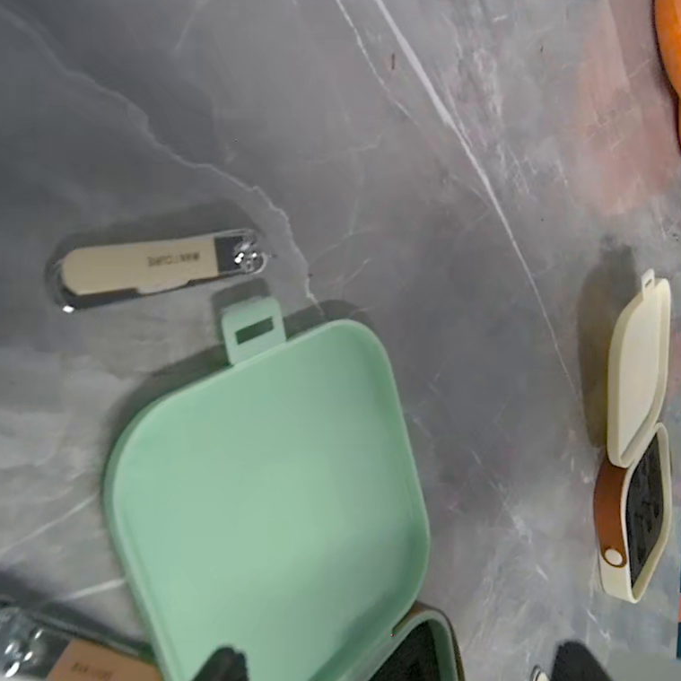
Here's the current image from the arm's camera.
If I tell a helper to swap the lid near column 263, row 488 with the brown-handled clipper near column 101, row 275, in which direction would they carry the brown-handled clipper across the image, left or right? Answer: Right.
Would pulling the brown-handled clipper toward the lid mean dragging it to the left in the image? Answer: No.
